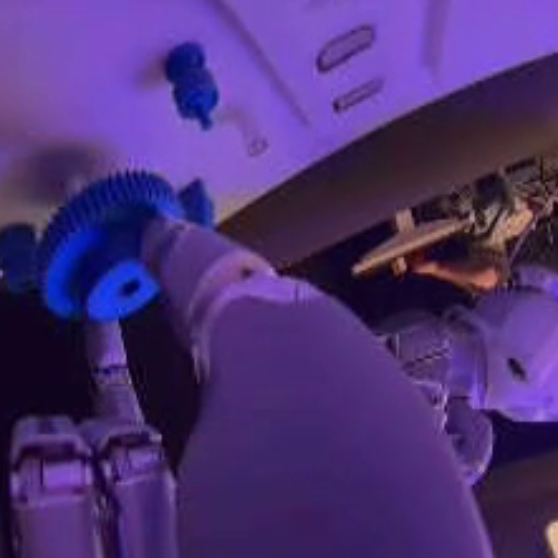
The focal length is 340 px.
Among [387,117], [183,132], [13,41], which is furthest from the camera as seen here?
[387,117]

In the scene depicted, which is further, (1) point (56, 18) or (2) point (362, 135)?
(2) point (362, 135)

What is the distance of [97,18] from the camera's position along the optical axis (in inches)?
2.80

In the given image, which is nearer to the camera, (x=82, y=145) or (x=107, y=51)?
(x=107, y=51)

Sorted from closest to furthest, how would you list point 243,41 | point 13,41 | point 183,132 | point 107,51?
point 13,41, point 107,51, point 243,41, point 183,132

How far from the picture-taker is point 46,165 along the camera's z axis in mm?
105

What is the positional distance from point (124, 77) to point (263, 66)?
5.1 cm

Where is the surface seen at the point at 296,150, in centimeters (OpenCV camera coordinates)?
(1.2, -6.2, 20.6)

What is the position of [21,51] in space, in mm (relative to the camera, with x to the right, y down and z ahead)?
(-58, -49, 64)

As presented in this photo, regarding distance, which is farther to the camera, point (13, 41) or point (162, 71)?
point (162, 71)

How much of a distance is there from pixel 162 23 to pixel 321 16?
47 mm

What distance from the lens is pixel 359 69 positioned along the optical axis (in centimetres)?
13.6

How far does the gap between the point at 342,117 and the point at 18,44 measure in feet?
0.47

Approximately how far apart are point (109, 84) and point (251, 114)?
0.224 ft

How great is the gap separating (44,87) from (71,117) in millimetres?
17

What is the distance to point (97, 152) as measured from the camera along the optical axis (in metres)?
0.12

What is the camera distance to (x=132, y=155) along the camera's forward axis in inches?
5.21

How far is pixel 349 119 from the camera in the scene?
181 mm

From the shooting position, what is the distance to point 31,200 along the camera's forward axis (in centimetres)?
11.5

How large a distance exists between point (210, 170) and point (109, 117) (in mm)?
79

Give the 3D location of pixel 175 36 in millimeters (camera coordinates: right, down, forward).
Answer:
(-27, -58, 91)

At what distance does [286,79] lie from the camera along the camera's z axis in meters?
0.12

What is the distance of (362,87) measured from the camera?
15.0 cm
